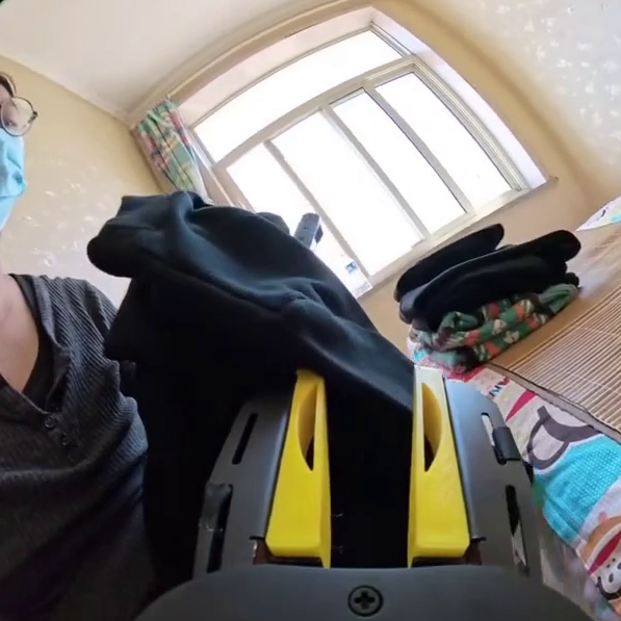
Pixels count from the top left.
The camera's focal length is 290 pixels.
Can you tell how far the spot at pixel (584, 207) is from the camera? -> The range from the camera to the spot at pixel (584, 207) is 58.8 inches.
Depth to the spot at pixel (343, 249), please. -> Relative to the camera, the spot at pixel (343, 249) sits at a depth of 82.0 inches.
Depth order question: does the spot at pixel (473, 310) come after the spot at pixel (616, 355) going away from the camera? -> Yes.
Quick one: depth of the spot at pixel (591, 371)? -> Along the camera's viewing axis, the spot at pixel (591, 371) is 10.3 inches out.
